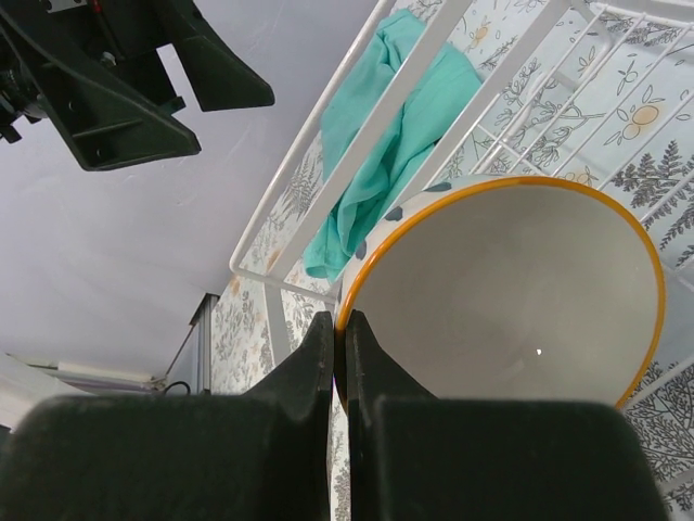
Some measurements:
am i right that the spot at pixel (91, 39) is further from camera than the spot at pixel (658, 137)
True or false?
True
Give me the range from the camera to the spot at pixel (190, 153).
By my estimate, the spot at pixel (190, 153) is 9.6 in from the camera.
Is the separation between the spot at pixel (169, 181) and the camera under 50 in? True or false?
True
